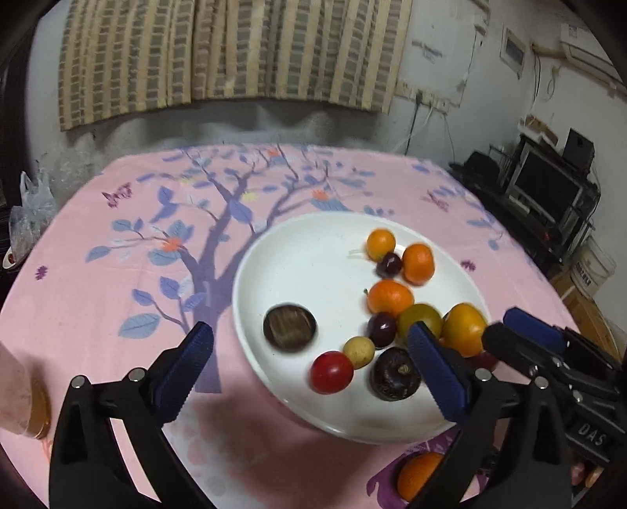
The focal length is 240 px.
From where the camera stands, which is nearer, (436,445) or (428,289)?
(436,445)

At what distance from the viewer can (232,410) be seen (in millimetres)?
141

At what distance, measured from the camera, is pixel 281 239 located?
0.249 meters

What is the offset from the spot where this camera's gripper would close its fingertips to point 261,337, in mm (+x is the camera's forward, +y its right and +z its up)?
(45, -37, -26)

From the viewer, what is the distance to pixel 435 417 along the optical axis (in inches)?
5.27

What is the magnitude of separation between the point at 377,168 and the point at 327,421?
1.694 ft

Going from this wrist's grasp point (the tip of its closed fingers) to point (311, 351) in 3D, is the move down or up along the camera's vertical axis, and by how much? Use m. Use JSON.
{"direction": "down", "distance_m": 0.041}

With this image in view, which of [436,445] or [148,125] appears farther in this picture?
[148,125]

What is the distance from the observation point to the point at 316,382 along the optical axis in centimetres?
14.7

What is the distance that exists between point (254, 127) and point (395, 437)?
1032 mm

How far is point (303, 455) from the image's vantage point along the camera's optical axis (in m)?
0.124

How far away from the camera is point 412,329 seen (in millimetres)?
107

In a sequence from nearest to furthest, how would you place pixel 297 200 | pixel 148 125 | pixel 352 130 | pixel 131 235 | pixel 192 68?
pixel 131 235
pixel 297 200
pixel 192 68
pixel 148 125
pixel 352 130

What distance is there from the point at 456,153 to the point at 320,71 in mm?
876

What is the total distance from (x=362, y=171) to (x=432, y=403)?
455 mm

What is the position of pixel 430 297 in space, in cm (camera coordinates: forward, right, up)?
(24.7, 13.6, -4.5)

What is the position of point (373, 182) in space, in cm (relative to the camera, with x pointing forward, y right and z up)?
(45.7, 12.7, 15.1)

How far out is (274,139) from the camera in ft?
3.027

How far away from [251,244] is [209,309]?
0.327ft

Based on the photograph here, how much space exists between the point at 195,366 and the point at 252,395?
3.37 inches

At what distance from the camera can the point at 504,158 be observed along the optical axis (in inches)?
38.22

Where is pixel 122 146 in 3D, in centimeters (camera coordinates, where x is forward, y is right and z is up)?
(72.8, -81.6, 48.7)

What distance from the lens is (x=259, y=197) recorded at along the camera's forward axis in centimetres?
34.6

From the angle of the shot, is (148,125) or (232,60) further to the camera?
(148,125)

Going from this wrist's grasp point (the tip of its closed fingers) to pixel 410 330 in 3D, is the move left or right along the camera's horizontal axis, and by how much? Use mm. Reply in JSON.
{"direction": "right", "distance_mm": 50}

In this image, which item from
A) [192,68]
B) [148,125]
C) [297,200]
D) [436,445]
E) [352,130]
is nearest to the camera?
[436,445]

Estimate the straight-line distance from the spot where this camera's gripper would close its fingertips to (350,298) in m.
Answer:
0.110
